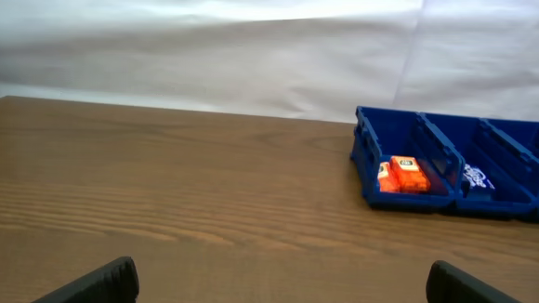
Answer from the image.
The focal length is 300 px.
lateral correction for the tray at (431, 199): right
TCP approach distance the tray: 9.9 in
